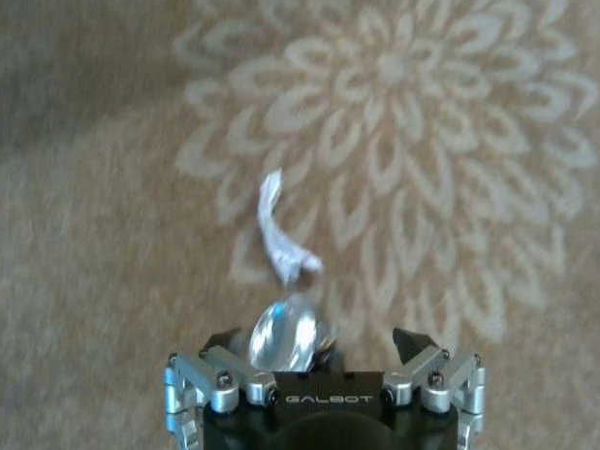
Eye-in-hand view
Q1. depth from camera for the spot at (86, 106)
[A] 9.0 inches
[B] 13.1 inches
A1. [B]

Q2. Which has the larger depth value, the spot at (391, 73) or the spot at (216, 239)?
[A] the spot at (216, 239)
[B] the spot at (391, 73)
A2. [B]

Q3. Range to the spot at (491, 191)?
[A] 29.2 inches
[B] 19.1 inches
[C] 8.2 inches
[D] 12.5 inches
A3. [D]

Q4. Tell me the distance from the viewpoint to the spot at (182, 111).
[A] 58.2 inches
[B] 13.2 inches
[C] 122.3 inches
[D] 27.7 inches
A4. [B]

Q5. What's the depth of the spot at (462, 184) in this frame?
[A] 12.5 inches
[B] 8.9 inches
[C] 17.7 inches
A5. [A]

